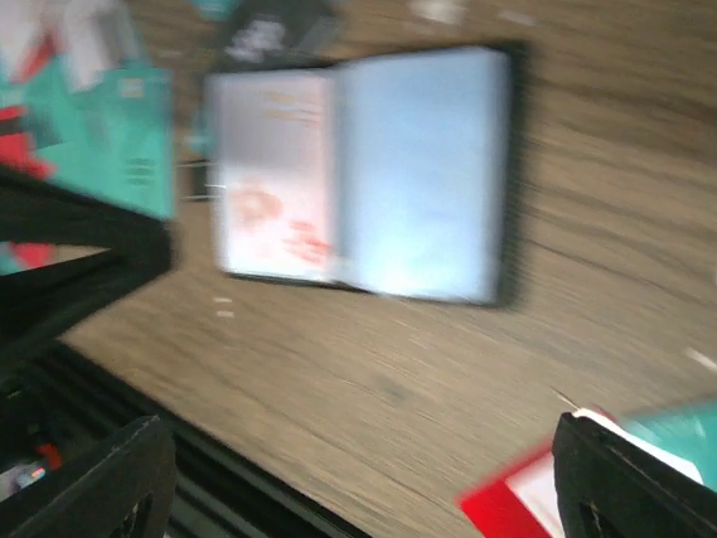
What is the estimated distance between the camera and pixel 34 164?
334mm

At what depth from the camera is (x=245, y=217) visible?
24.0 cm

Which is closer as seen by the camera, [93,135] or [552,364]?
[552,364]

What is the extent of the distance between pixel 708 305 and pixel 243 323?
215mm

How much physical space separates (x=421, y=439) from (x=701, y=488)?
180mm

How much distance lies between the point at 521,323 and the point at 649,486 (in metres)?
0.14

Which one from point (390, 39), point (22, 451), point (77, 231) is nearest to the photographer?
point (77, 231)

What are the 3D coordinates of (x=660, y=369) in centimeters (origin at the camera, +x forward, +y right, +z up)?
(18.3, 11.3, -3.8)

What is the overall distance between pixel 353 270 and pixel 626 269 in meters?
0.11

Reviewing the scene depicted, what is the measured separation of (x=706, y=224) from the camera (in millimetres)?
168

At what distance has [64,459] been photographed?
1.232 ft

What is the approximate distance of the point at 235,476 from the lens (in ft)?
1.00

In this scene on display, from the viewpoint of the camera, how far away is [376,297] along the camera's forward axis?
9.19 inches

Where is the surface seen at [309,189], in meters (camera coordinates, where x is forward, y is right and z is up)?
(0.224, -0.022, 0.036)

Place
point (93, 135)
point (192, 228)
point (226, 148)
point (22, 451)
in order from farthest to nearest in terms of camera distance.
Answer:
point (22, 451), point (93, 135), point (192, 228), point (226, 148)

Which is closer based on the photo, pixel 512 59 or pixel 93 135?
pixel 512 59

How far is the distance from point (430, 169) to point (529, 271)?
0.189ft

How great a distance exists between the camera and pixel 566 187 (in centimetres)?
18.7

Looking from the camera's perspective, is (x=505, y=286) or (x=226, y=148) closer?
(x=505, y=286)

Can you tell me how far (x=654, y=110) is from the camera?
0.17 meters

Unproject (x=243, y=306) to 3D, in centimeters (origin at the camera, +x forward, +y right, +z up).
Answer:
(27.4, -6.4, -2.1)

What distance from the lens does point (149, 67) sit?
0.27 meters

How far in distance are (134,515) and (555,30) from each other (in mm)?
195
